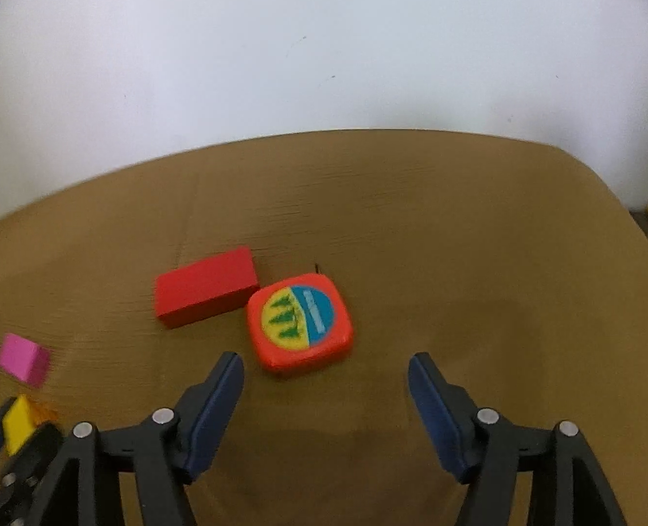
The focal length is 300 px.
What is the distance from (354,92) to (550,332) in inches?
11.65

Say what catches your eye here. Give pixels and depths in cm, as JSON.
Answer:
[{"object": "orange tape measure", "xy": [301, 326], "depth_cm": 14.0}, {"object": "red block", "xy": [206, 286], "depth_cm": 16.2}]

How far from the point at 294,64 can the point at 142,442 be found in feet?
1.082

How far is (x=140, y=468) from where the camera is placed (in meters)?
0.045

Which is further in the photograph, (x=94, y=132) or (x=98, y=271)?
(x=94, y=132)

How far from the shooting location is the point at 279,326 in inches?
5.51

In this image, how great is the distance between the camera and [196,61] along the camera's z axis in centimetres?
24.7

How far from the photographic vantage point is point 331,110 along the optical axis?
31.0cm

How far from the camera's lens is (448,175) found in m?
0.246

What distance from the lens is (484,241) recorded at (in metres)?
0.195

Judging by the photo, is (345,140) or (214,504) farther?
(345,140)

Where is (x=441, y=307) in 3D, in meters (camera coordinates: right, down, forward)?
(0.068, 0.025, 0.164)

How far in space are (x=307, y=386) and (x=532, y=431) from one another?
0.105 m

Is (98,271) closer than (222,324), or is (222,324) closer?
(222,324)

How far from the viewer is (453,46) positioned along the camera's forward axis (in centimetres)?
24.9

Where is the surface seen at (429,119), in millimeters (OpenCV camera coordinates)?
(126, -174, 319)

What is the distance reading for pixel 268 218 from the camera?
0.722ft

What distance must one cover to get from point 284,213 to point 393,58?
0.215 metres
